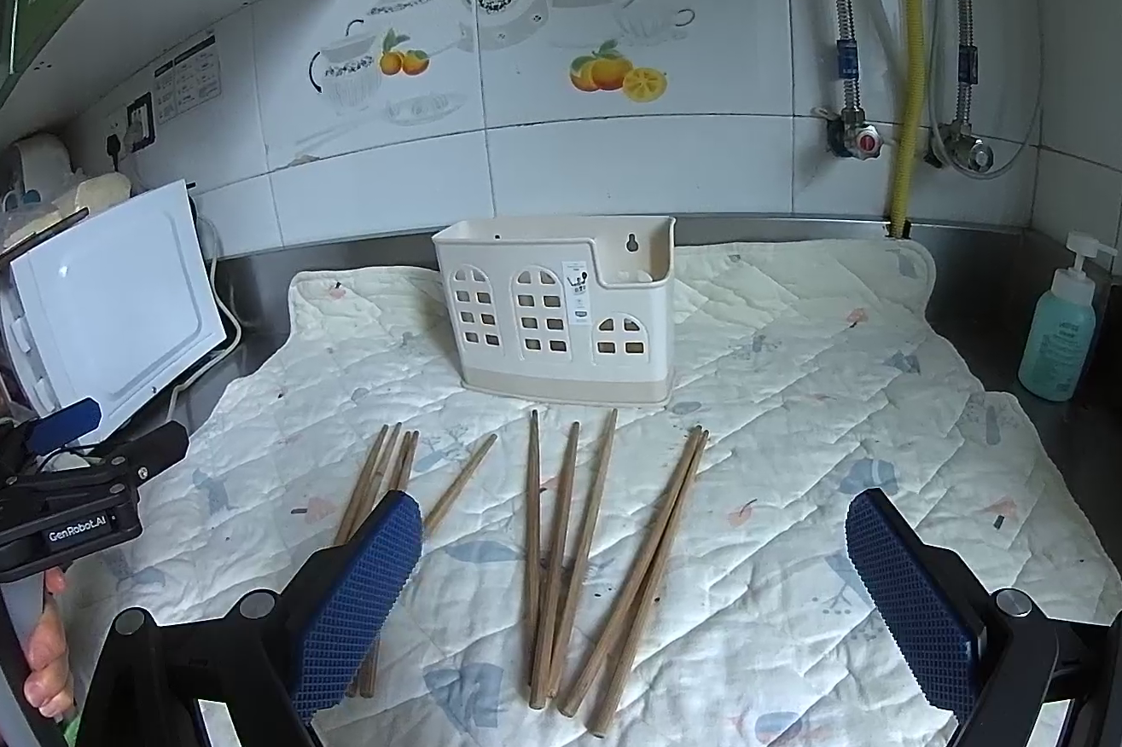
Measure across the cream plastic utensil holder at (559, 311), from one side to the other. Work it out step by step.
Physical span: about 15.6 cm
Edges: (555, 217), (555, 401)
Span in the image = 401 - 217 = 184 px
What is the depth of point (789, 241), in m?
0.530
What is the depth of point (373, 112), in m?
0.521
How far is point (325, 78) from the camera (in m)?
0.500
